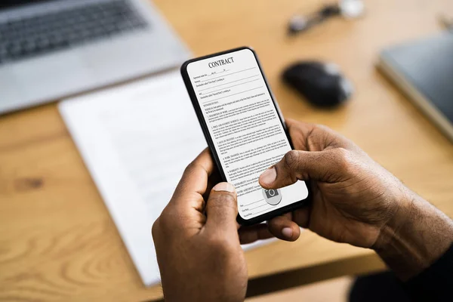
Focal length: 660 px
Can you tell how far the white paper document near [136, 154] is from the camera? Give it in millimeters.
Roughly 714 mm.
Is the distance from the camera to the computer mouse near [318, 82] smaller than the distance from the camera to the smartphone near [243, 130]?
No
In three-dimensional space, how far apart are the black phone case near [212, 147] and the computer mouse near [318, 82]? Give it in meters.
About 0.198 m.
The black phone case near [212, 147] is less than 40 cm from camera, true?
No
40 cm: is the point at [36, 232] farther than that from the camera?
Yes
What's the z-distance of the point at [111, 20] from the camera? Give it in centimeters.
It's 84.4 cm away.
